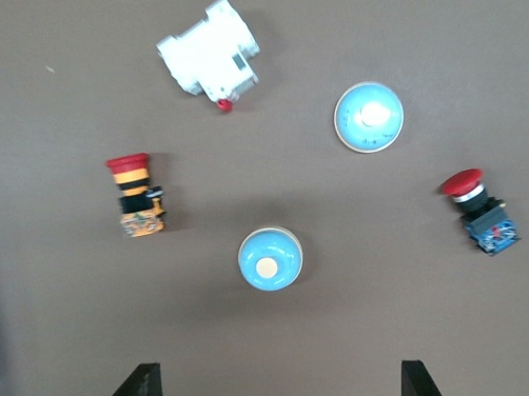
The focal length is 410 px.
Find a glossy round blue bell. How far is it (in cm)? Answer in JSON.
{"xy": [370, 113], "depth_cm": 35.0}
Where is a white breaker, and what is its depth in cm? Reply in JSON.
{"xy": [206, 58], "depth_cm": 35.3}
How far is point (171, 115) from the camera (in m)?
0.396
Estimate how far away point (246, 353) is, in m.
0.434
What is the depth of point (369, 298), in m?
0.419
